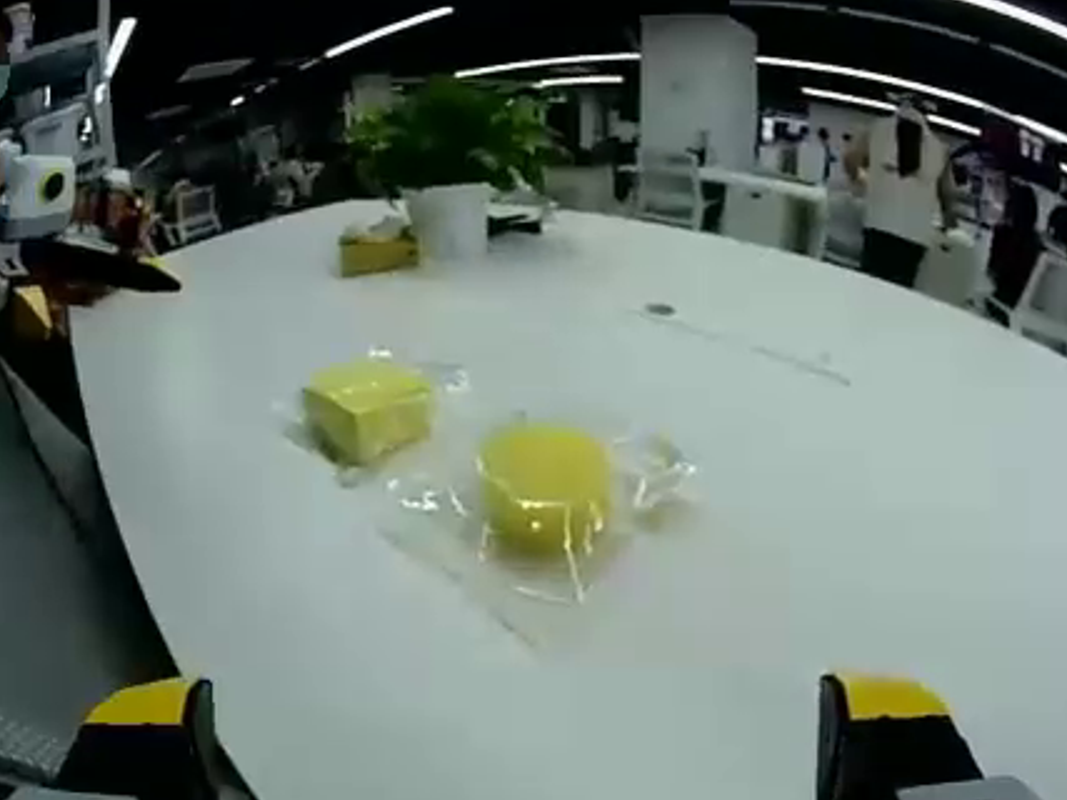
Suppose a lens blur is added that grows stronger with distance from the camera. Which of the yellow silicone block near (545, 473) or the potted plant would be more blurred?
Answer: the potted plant
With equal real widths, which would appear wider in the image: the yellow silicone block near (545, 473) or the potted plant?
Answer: the yellow silicone block
